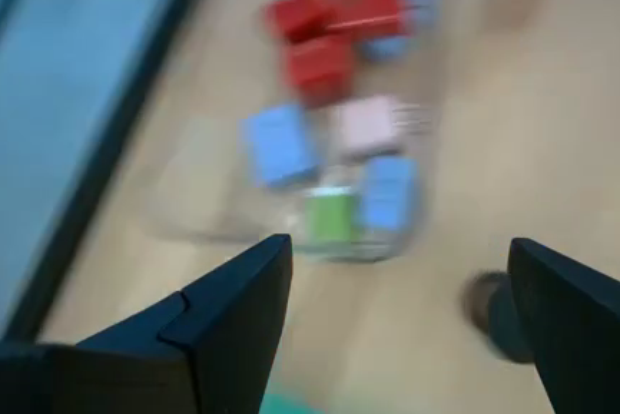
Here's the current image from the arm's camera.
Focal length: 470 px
What would you say the width of the blue block @ <279, 136> is?
=> 4.7 cm
Not the length, the width: how wide is the red block @ <320, 58>?
=> 4.7 cm
